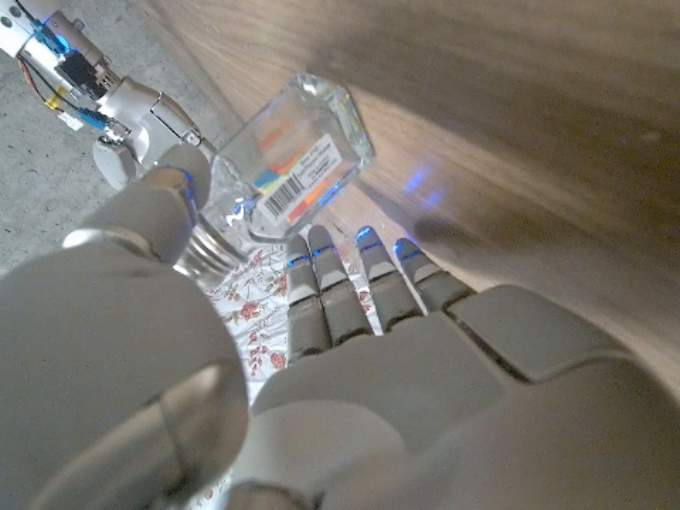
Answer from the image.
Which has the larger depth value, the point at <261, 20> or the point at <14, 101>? the point at <14, 101>
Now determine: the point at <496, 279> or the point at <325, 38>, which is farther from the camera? the point at <496, 279>
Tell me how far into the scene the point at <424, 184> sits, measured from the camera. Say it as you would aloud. five inches
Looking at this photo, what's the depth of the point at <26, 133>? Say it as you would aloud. twenty-eight inches
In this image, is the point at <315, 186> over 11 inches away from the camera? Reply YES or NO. NO
